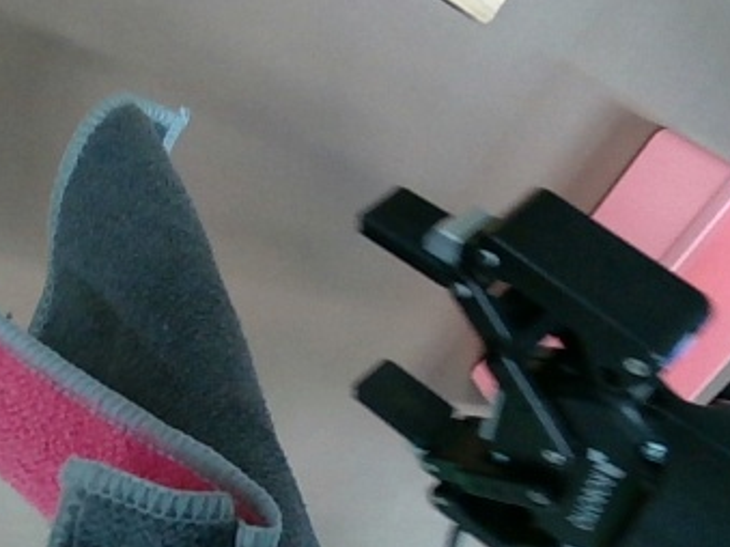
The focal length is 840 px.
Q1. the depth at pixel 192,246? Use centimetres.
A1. 21.2 centimetres.

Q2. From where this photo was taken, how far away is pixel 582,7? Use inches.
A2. Pixel 582,7 sits about 25.1 inches away.

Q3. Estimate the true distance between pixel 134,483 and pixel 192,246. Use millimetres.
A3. Estimated: 81 millimetres.

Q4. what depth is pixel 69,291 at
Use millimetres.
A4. Maybe 201 millimetres.

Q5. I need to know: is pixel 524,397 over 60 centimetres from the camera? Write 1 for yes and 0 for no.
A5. 0

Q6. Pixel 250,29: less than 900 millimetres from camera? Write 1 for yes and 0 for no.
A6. 1

